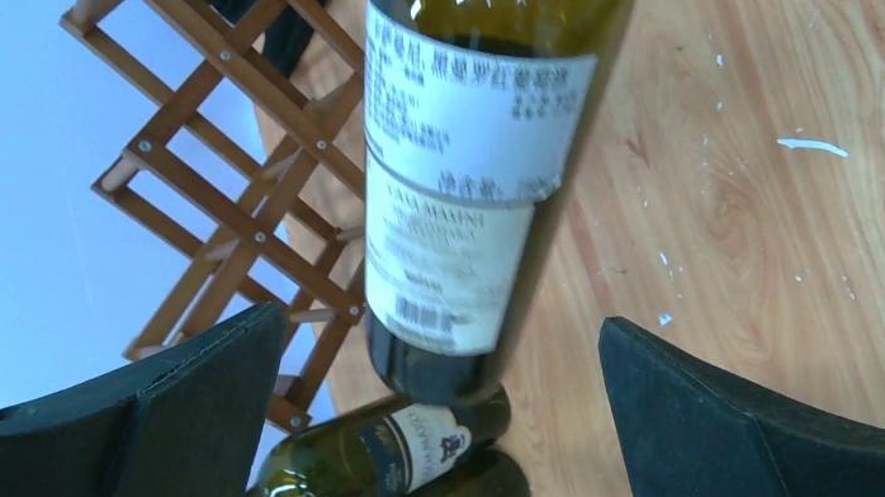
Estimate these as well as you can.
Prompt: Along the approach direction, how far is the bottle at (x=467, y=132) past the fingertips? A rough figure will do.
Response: Approx. 4 centimetres.

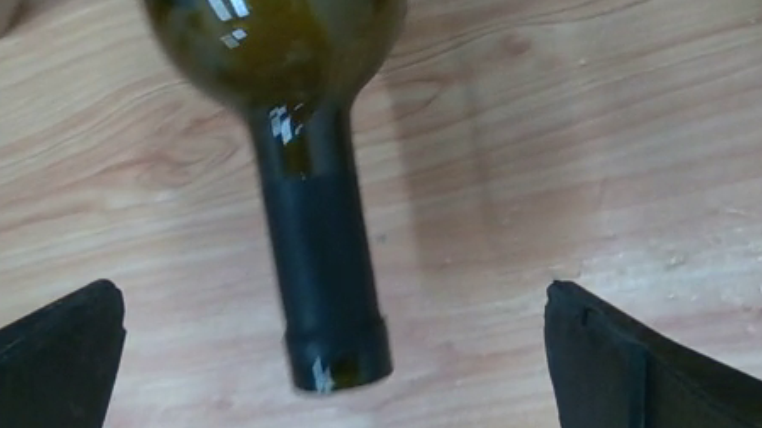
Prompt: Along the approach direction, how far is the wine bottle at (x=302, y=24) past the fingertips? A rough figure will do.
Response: Approx. 7 centimetres.

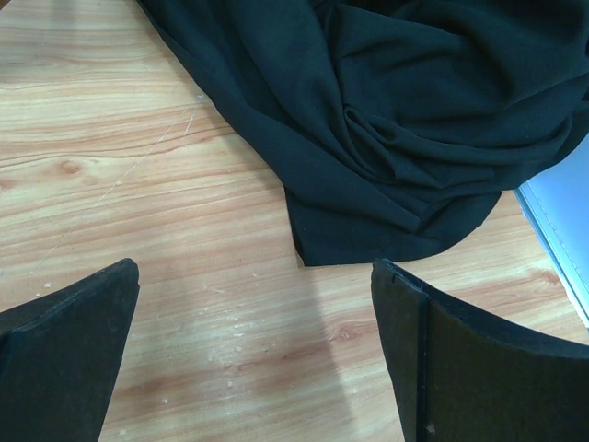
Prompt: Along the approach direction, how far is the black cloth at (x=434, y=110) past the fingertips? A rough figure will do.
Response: Approx. 9 centimetres.

